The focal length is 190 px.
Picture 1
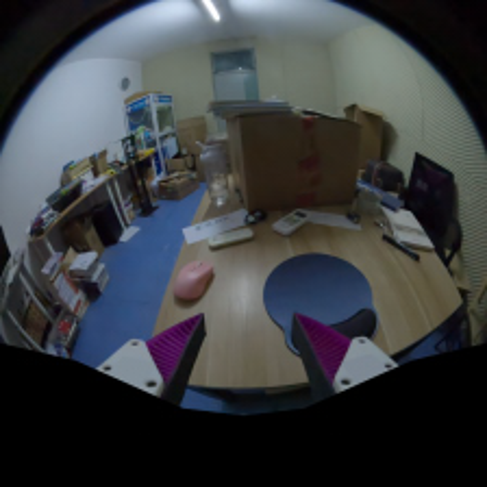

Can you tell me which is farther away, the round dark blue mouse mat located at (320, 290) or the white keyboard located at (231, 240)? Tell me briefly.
It would be the white keyboard.
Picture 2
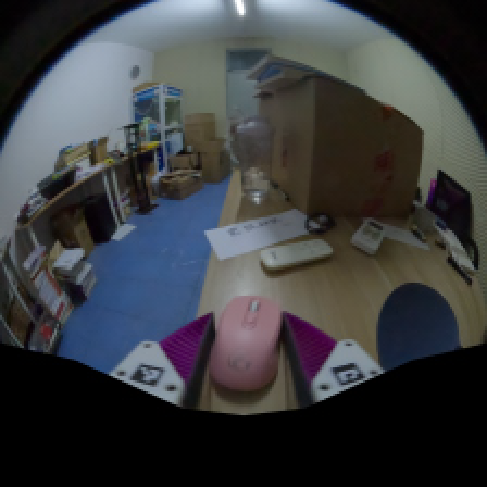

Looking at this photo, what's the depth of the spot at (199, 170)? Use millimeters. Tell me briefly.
Around 2764 mm.
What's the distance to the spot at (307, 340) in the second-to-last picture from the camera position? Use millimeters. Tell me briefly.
Approximately 104 mm.
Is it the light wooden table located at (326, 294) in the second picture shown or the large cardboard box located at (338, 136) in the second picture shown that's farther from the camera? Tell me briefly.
The farther one is the large cardboard box.
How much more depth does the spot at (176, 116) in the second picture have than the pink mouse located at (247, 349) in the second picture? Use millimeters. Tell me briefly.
The spot at (176, 116) in the second picture is farther by 2680 mm.
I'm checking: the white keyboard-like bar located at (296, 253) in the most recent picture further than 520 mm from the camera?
No.
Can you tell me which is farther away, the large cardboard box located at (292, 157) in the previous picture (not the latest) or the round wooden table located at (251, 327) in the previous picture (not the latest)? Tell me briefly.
It's the large cardboard box.
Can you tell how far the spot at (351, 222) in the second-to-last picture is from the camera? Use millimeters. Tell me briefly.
That's 526 mm.
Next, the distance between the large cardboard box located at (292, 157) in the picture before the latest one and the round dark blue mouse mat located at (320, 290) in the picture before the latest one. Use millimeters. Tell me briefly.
Around 379 mm, point to point.
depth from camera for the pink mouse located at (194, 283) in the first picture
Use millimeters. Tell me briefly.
356 mm, roughly.
